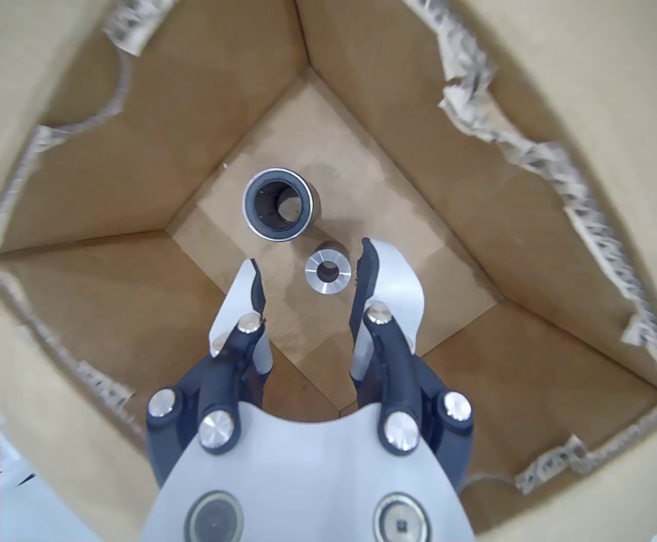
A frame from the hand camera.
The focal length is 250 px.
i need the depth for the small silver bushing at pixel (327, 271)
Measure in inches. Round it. Around 8 in.
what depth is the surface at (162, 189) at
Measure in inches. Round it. Looks like 8 in.
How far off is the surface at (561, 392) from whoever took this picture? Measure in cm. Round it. I'd estimate 13 cm.
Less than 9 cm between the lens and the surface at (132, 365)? no
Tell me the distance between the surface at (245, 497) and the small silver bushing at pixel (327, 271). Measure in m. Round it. Roughly 0.16 m.
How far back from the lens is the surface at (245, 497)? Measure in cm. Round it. It's 5 cm away.
